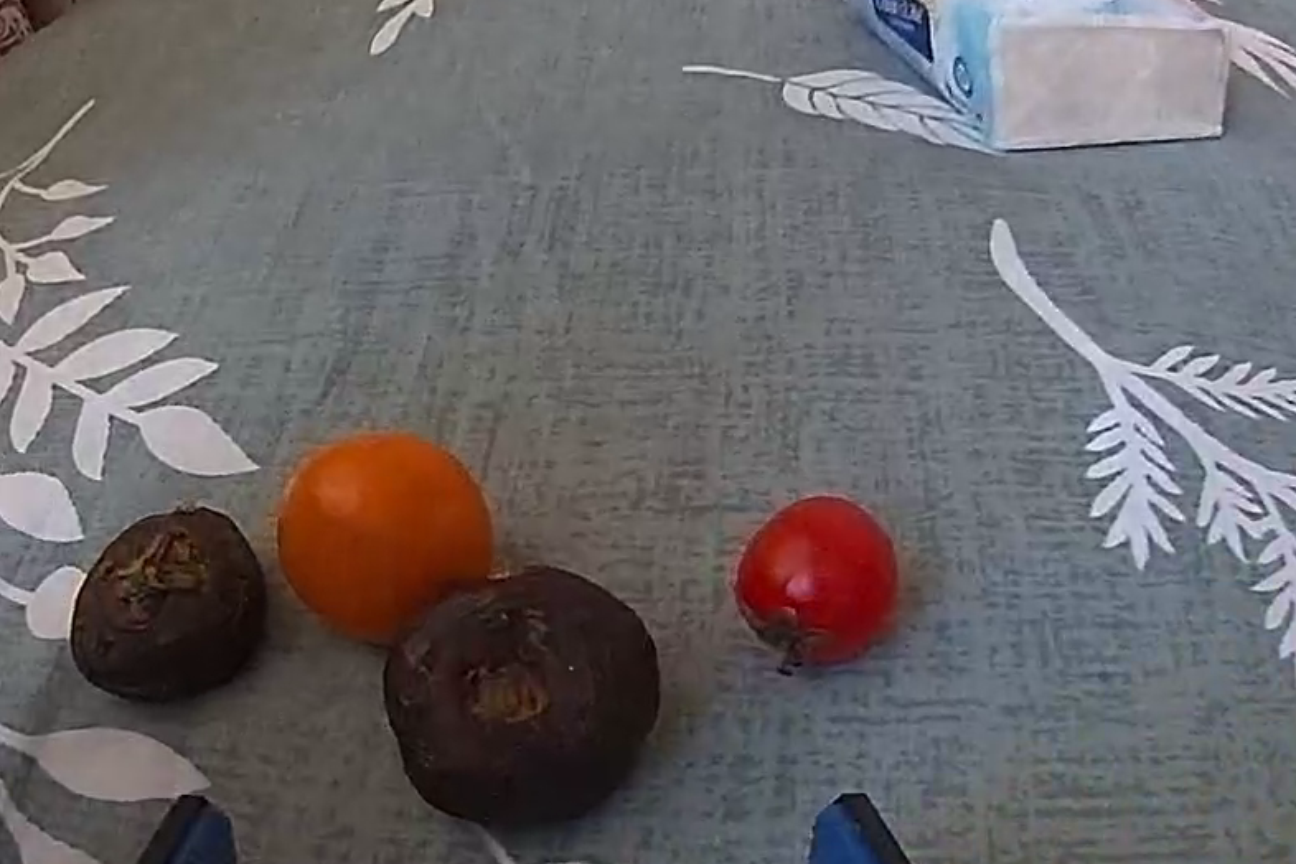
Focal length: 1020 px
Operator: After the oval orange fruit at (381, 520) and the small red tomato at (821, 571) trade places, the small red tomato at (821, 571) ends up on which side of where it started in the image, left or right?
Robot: left
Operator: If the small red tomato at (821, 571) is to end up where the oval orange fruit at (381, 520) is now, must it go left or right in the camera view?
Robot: left
